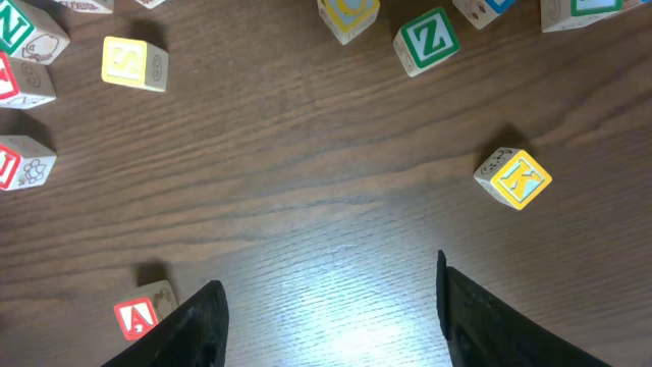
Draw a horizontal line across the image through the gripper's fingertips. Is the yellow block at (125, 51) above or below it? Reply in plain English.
The yellow block at (125, 51) appears above the gripper's fingertips in the image.
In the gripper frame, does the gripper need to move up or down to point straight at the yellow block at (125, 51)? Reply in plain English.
You'd move up.
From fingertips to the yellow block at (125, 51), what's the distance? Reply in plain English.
Roughly 21.7 cm.
